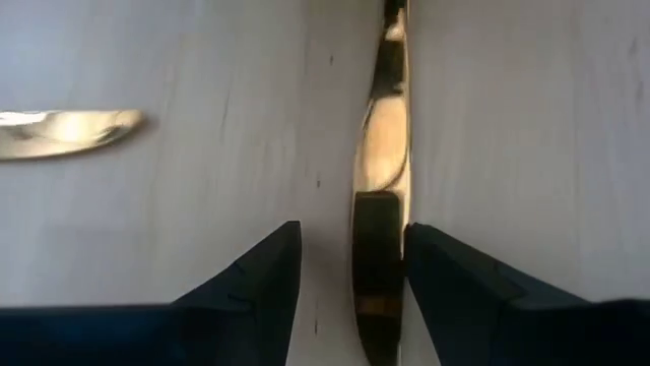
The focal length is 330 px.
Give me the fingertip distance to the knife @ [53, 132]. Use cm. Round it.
11 cm
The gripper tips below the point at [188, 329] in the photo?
no
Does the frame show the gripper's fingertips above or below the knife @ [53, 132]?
below
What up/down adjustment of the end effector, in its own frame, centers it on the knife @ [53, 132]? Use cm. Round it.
3 cm up
